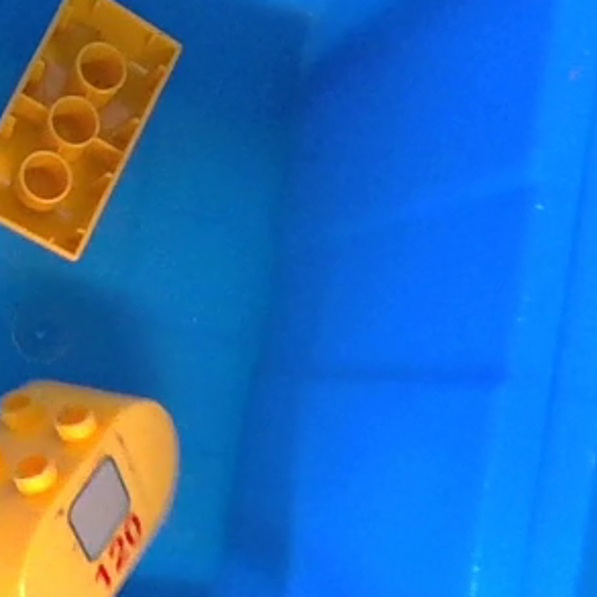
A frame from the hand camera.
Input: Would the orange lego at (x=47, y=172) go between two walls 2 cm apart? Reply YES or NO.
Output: NO.
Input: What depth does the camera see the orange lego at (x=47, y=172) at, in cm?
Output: 20.2 cm, roughly.
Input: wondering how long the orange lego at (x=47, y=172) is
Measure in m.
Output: 0.063 m.
